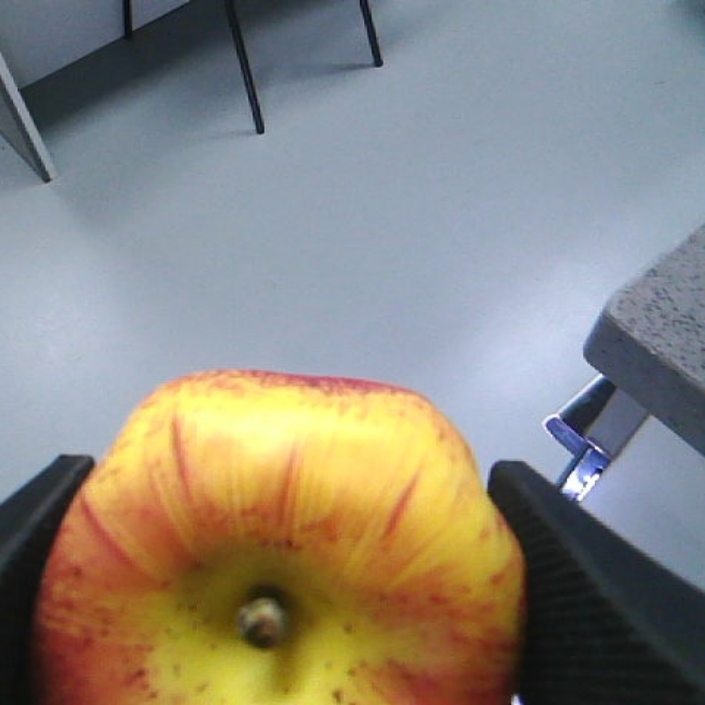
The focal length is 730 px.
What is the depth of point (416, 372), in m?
1.286
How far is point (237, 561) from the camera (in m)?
0.091
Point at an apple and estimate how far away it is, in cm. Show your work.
Pixel: (282, 539)
Edges: (56, 537), (513, 537)
Span in the image = 513 - 56 = 457 px
Actual span ≈ 5.9 cm
Depth = focal length · actual span / span in the image = 730 · 5.9 / 457 = 9.4 cm
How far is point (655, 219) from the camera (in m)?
1.443
